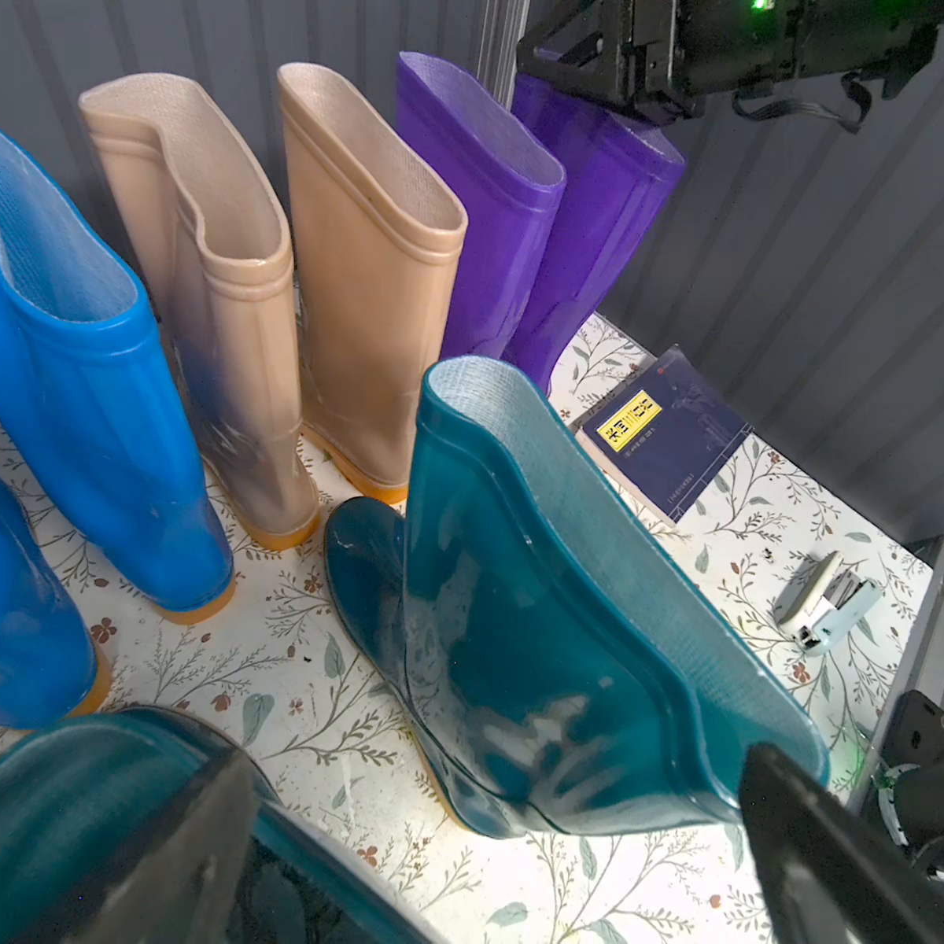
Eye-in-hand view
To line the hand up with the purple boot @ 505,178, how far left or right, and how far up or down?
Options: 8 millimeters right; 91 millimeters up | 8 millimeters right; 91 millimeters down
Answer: 8 millimeters right; 91 millimeters up
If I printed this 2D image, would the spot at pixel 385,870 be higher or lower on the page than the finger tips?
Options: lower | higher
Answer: lower
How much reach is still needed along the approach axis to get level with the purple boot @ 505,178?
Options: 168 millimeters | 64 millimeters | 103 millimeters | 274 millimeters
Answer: 274 millimeters
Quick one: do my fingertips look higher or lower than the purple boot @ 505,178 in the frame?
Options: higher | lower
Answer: lower
